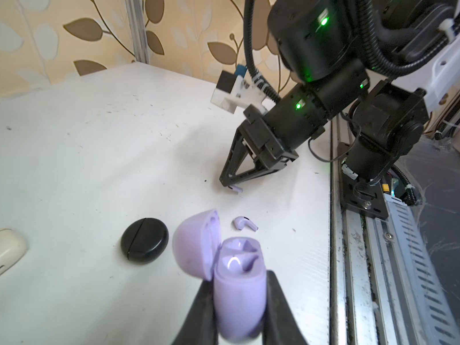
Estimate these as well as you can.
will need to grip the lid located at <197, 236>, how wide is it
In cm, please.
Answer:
approx. 2.0 cm
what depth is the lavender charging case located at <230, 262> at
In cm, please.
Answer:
approx. 7.6 cm
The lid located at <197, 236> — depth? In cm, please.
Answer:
approx. 7.7 cm
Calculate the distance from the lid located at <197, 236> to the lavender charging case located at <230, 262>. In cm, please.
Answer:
approx. 1.6 cm
